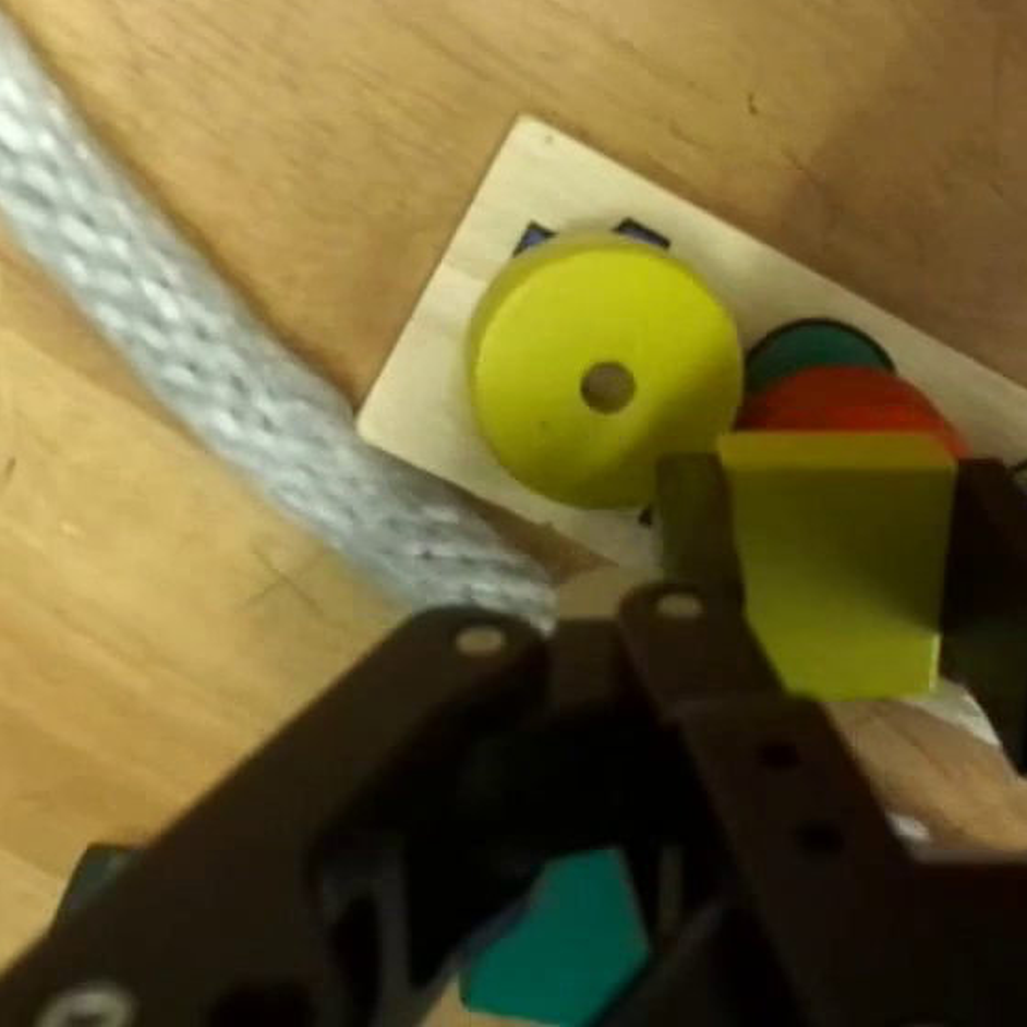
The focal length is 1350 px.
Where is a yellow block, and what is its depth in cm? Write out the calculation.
Location: (841, 569)
Opposite edges: (837, 431), (837, 699)
Size in pixels = 699 - 431 = 268 px
Physical size ≈ 3.4 cm
Depth = focal length * physical size / size in pixels = 1350 * 3.4 / 268 = 17.1 cm
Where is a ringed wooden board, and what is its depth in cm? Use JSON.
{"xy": [422, 392], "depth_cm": 19.7}
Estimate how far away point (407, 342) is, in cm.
19.5
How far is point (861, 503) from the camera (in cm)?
16.1
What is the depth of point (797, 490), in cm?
16.0
